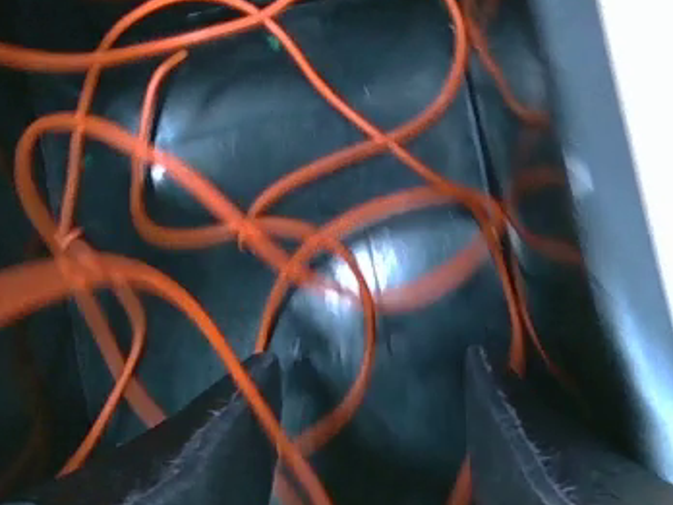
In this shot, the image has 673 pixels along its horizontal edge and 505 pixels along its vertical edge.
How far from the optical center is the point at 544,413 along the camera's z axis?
105 millimetres

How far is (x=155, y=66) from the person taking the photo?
0.597ft

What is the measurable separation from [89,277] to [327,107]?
67 mm

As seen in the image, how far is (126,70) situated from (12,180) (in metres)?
0.036

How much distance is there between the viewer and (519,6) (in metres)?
0.106

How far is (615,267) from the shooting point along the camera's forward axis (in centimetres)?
9.3

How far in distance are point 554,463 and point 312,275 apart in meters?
0.093

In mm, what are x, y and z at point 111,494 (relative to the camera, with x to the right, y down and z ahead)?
(-24, 25, 82)

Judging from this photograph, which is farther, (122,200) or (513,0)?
(122,200)

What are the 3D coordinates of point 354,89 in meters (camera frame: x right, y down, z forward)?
(0.004, -0.037, 0.176)

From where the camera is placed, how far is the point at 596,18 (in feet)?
0.316

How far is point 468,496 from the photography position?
164 millimetres

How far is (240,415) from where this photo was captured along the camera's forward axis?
0.110m

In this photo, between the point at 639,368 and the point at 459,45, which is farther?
the point at 459,45

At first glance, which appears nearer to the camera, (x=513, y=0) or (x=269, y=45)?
(x=513, y=0)

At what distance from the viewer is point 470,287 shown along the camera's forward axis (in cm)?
16.8

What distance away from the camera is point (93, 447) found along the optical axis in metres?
0.173

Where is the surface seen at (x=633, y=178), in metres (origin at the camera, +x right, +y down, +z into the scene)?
(0.037, -0.009, 0.094)

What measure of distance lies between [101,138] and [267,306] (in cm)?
5.5

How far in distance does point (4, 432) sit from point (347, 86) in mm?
101
